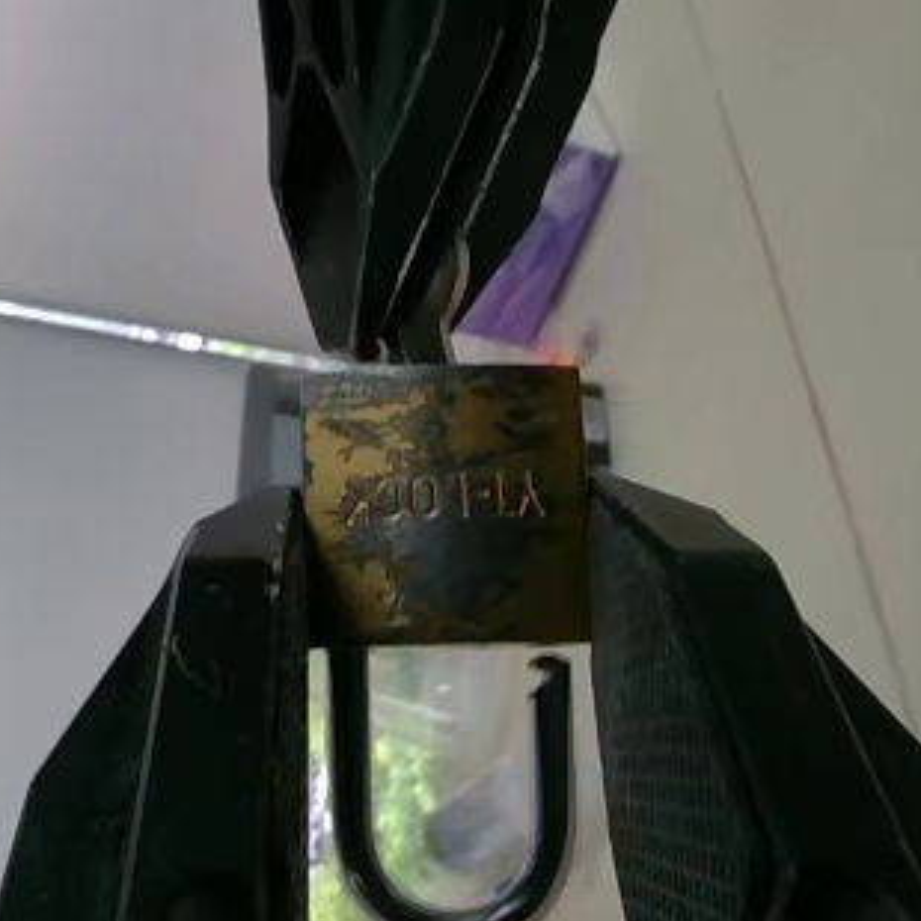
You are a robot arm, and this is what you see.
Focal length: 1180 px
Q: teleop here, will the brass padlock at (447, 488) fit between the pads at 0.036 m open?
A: Yes
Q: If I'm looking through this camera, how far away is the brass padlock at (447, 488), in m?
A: ~0.097 m
